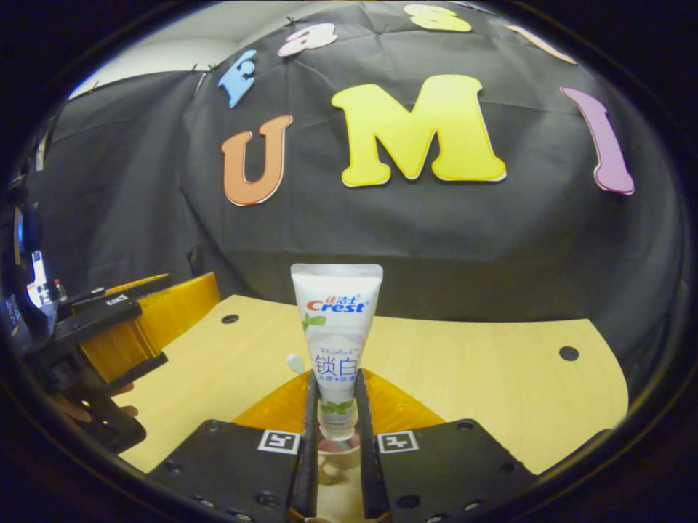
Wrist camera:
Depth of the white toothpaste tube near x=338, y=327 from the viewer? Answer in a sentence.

The white toothpaste tube near x=338, y=327 has a depth from the camera of 9.7cm.

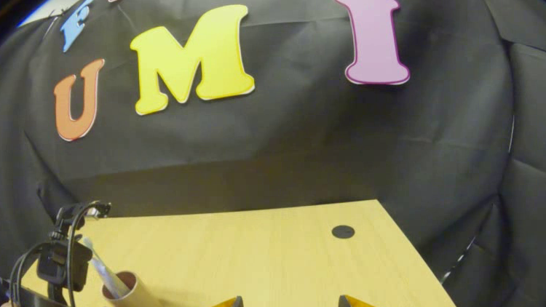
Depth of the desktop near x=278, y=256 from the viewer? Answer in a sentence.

The desktop near x=278, y=256 has a depth from the camera of 42.9cm.

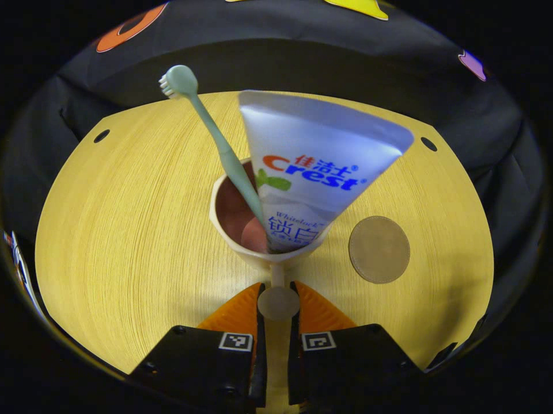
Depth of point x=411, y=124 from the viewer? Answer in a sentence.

Point x=411, y=124 has a depth from the camera of 33.6cm.

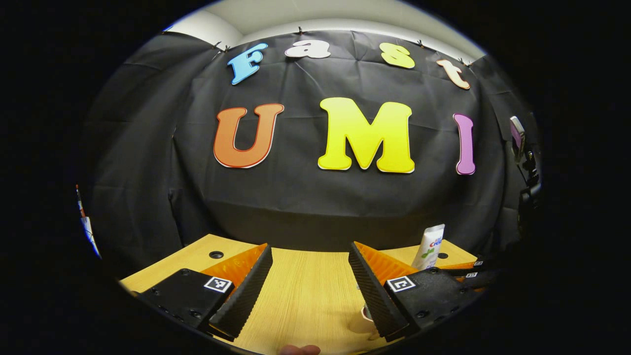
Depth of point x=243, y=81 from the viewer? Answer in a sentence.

Point x=243, y=81 has a depth from the camera of 53.0cm.

